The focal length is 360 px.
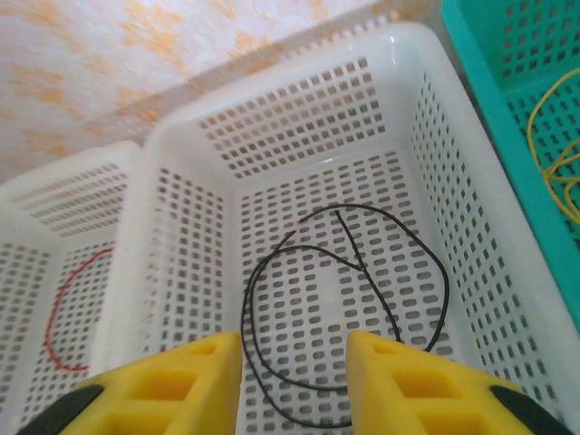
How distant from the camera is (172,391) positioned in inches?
2.87

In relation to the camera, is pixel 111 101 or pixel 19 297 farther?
pixel 19 297

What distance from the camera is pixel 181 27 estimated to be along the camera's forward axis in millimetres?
309

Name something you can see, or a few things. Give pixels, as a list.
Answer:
- red cable [55, 307]
- black cable [349, 238]

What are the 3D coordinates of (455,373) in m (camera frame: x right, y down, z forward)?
(0.031, 0.031, 0.068)

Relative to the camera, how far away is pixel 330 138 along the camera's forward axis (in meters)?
0.35

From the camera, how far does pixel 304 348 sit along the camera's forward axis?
293 mm

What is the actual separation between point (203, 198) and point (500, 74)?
11.75 inches

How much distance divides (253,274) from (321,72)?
191 millimetres

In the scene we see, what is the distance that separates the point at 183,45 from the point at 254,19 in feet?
0.23

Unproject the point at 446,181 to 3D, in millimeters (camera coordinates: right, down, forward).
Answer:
(108, -23, 250)

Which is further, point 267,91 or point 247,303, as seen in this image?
point 247,303

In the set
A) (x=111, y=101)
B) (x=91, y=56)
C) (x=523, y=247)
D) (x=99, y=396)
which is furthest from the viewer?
(x=111, y=101)

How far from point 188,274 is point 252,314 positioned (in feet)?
0.22

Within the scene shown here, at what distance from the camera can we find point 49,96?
0.37 metres

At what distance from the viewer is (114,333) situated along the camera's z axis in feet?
0.81

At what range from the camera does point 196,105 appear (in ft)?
1.07

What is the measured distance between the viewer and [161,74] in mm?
352
